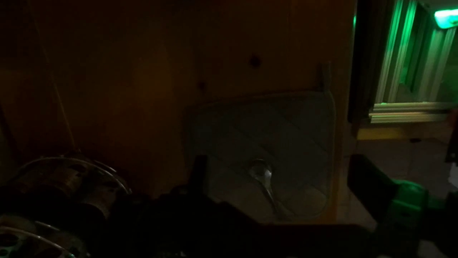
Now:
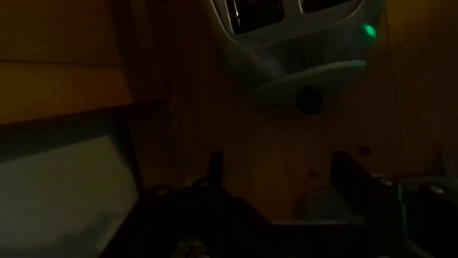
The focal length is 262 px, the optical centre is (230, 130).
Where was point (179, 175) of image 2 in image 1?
[44, 79]
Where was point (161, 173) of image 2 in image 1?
[19, 75]
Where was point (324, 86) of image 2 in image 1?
out of view
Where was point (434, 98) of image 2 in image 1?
[324, 9]
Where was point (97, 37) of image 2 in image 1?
out of view
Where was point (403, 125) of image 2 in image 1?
[293, 37]
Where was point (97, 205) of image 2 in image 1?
out of view
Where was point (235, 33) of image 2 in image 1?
out of view
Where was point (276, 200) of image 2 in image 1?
[163, 112]
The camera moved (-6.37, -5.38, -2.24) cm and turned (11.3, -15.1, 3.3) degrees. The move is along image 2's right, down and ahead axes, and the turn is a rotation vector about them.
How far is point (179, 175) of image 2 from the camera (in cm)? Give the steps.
Same point in image 1: (44, 79)
Lens distortion: small
With the camera's turn undone = (44, 79) rotated by (-11.3, 15.1, -3.3) degrees = (134, 142)
Disparity in x = 134 − 179 = -45 px
Pixels from centre = 134 − 230 = -96 px
Depth = (focal length × move right − pixels from centre × move ahead) / disparity = (262 × (-6.37) − (-96) × (-2.24)) / (-45) = (-1668.94 − 215.04) / (-45) = -1883.98 / (-45) = 41.9 cm
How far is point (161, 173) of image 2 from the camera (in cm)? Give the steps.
Same point in image 1: (19, 75)
Lens distortion: small
With the camera's turn undone = (19, 75) rotated by (-11.3, 15.1, -3.3) degrees = (116, 140)
Disparity in x = 116 − 161 = -45 px
Pixels from centre = 116 − 230 = -114 px
Depth = (focal length × move right − pixels from centre × move ahead) / disparity = (262 × (-6.37) − (-114) × (-2.24)) / (-45) = (-1668.94 − 255.36) / (-45) = -1924.3 / (-45) = 42.8 cm
